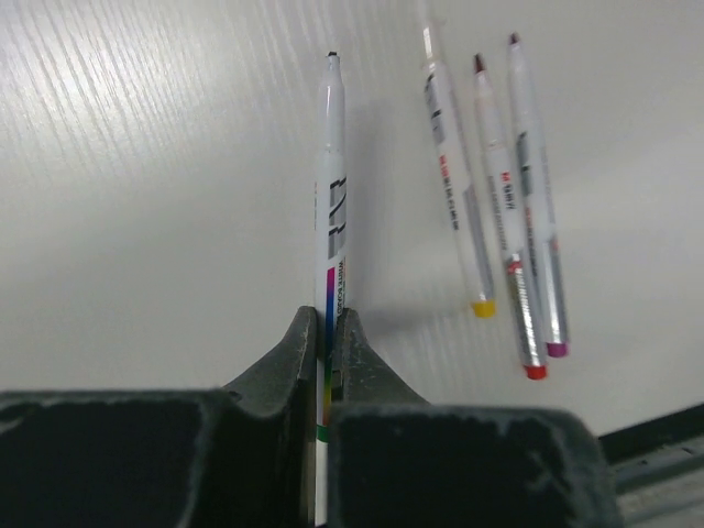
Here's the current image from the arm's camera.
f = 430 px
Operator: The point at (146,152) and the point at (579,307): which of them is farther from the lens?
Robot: The point at (579,307).
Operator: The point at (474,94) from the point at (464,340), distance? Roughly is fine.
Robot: 10 cm.
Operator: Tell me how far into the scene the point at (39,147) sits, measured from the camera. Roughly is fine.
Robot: 15 cm.
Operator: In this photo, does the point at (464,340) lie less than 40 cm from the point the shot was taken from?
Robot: Yes.
